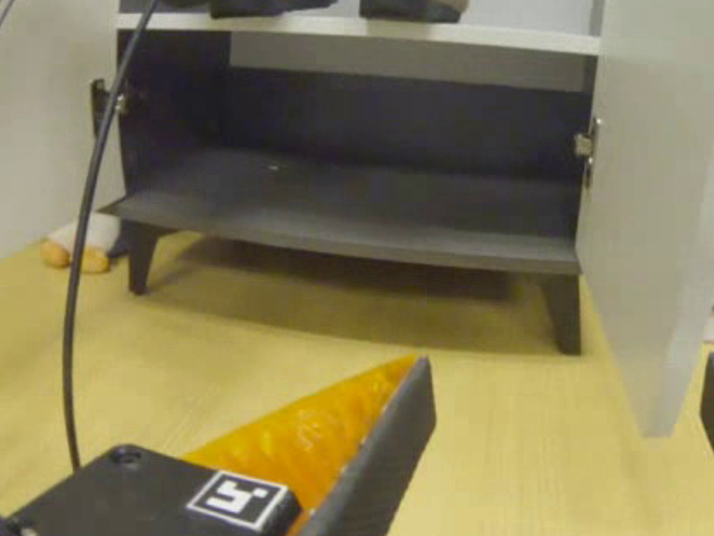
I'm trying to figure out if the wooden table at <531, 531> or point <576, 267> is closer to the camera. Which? wooden table at <531, 531>
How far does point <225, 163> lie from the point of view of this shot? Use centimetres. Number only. 67.1
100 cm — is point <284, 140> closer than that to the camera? yes
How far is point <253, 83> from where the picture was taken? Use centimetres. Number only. 73.3
